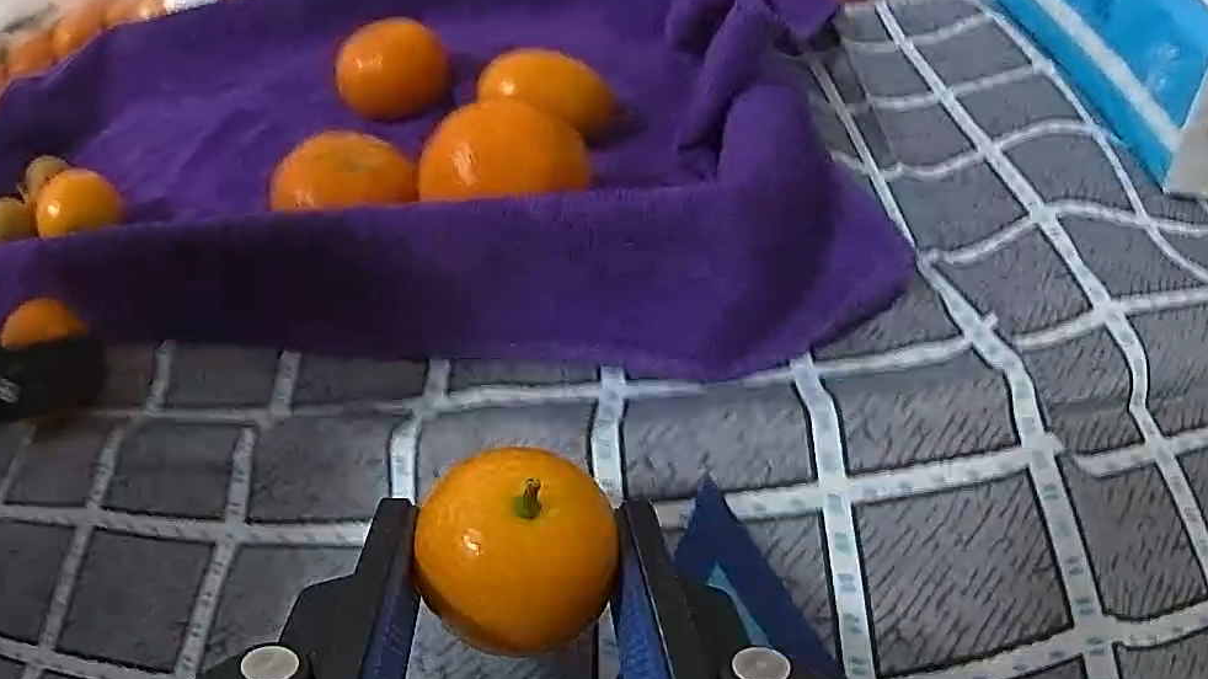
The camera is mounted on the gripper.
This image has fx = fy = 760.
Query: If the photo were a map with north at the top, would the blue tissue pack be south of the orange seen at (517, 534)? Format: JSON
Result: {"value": "no"}
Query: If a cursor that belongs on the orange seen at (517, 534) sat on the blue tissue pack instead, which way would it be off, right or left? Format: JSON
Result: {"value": "right"}
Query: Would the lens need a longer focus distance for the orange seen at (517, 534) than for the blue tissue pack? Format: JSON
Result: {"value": "no"}
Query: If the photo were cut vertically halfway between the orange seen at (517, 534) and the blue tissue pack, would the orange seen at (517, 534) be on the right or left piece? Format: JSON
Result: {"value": "left"}
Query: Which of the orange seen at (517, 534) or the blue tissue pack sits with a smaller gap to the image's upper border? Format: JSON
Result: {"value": "the blue tissue pack"}
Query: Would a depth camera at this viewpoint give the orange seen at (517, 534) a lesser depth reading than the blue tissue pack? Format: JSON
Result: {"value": "yes"}
